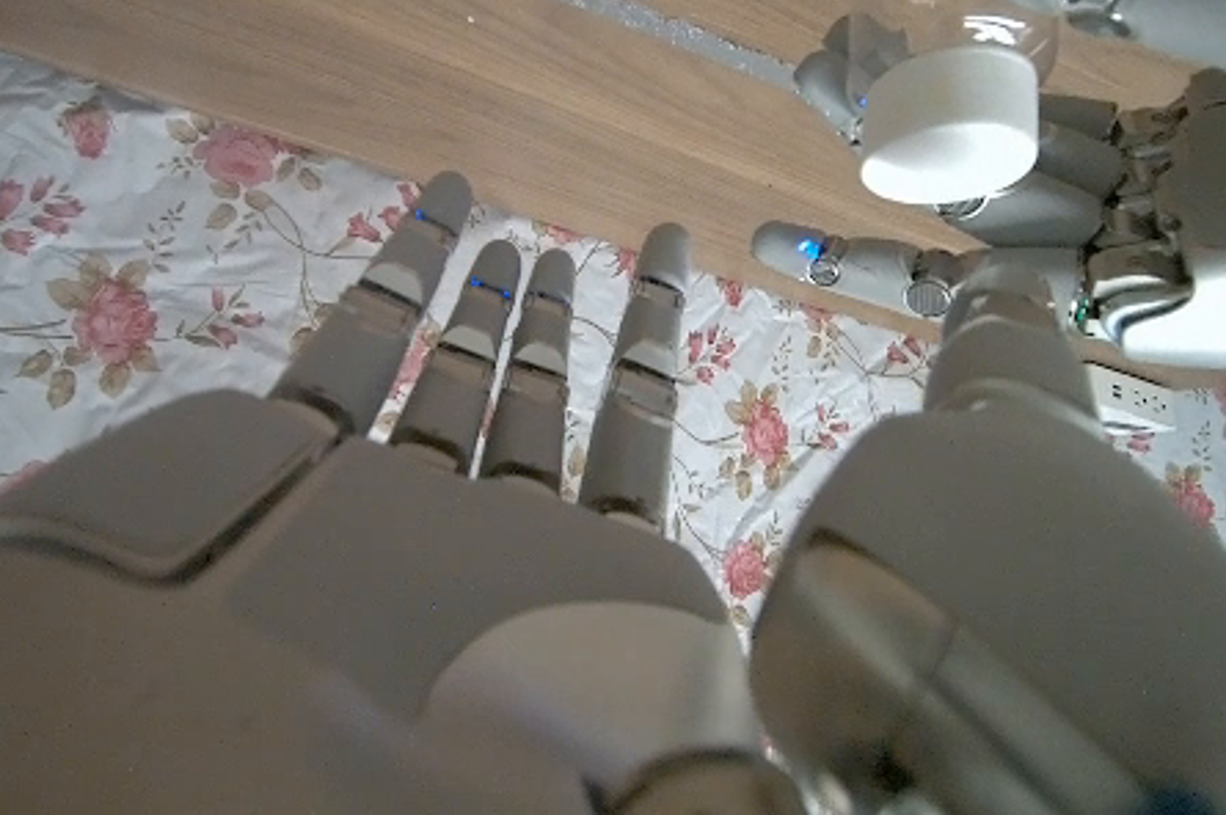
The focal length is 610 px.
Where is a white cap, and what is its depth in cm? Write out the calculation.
Pixel: (946, 130)
Edges: (949, 48), (949, 202)
Size in pixels = 202 − 48 = 154 px
Actual size ≈ 3.6 cm
Depth = focal length × actual size ÷ size in pixels = 610 × 3.6 ÷ 154 = 14.3 cm
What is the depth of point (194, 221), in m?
0.493
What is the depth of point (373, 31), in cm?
37.5
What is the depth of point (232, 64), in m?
0.427
